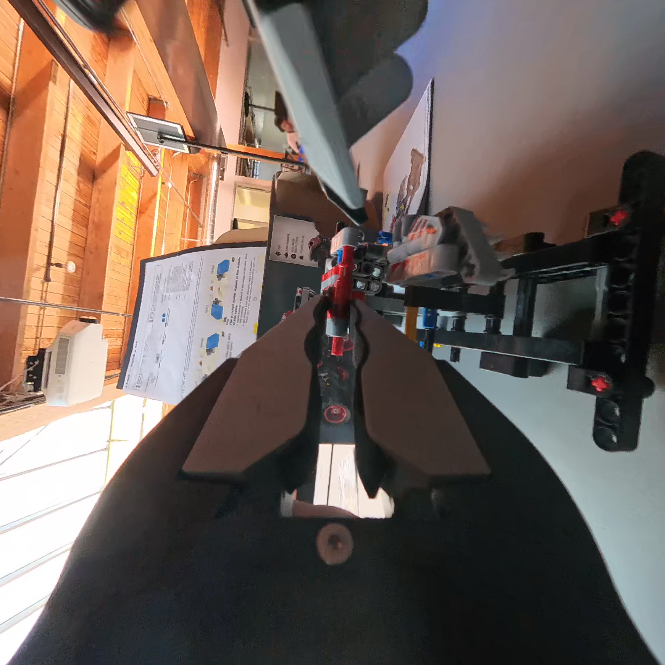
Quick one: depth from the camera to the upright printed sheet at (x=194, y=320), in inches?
It's roughly 22.2 in from the lens.
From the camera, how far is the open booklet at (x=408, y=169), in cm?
Its depth is about 31.5 cm.
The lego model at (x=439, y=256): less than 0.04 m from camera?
No.
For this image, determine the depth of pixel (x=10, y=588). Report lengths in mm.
5010 mm, roughly.
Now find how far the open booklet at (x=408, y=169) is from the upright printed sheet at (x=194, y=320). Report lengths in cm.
About 43.6 cm, straight-line.
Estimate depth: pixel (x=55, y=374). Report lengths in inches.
The depth is 104.5 in.
